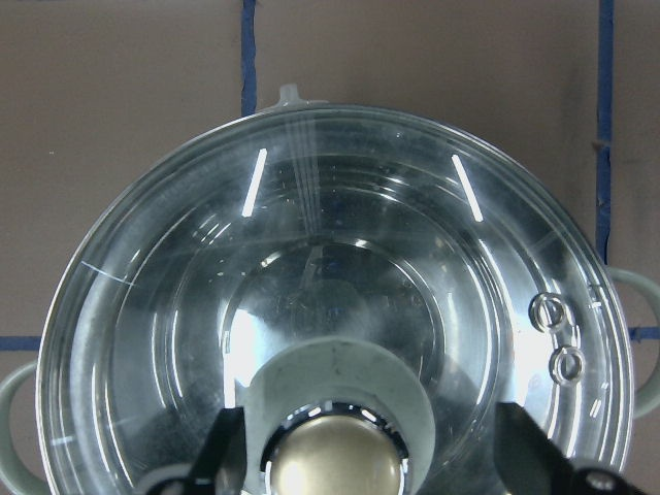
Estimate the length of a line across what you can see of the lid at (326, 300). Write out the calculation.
Real span ~ 22.5 cm
Edge pixels: (55, 300), (616, 300)
Span in pixels = 616 - 55 = 561 px
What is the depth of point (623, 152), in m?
0.325
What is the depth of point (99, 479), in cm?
20.1
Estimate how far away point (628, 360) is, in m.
0.195
